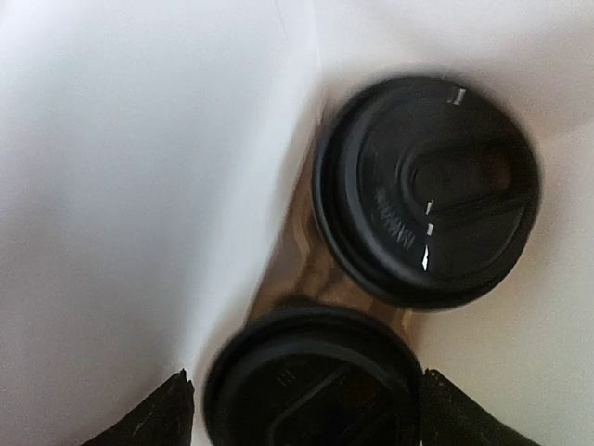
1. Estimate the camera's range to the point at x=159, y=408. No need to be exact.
Somewhere near 0.07 m.
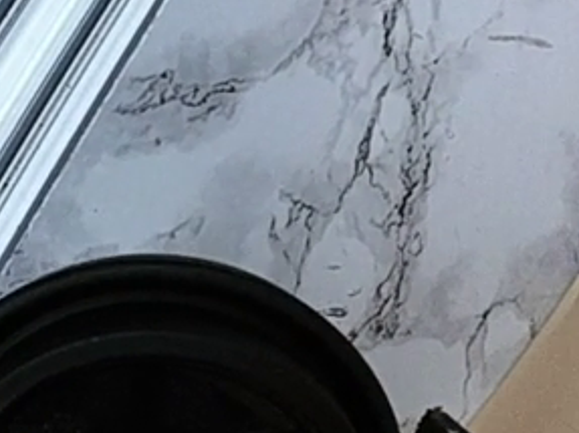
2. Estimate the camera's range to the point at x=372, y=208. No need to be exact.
Somewhere near 0.23 m.
